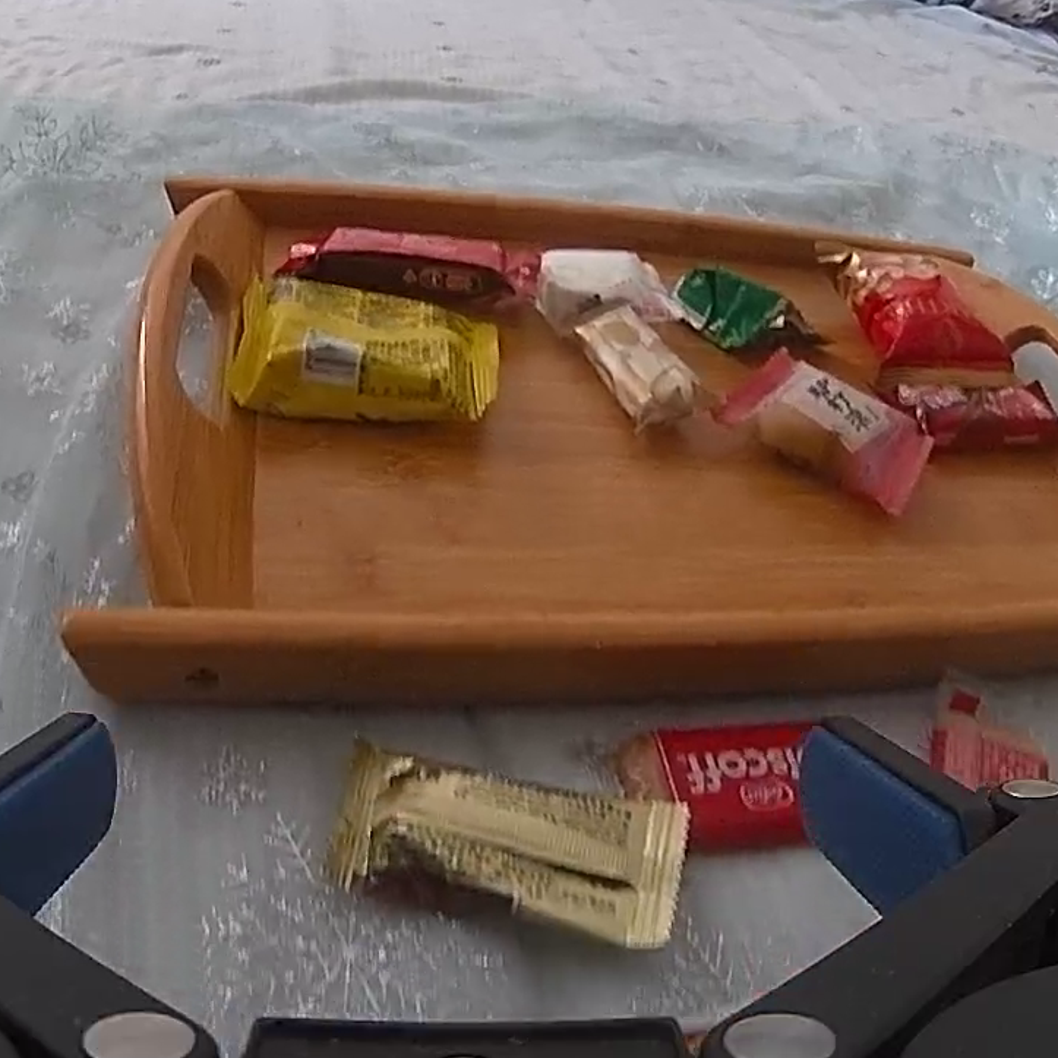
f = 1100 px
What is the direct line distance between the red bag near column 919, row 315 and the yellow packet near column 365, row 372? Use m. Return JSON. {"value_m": 0.218}
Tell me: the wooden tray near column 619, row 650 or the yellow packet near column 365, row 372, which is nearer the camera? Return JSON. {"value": "wooden tray"}
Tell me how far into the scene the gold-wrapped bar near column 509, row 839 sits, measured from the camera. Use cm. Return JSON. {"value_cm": 21.9}
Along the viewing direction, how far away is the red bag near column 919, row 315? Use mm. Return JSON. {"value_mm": 396}
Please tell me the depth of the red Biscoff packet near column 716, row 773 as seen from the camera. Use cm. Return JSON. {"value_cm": 24.5}
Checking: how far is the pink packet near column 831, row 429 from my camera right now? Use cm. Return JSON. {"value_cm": 33.5}
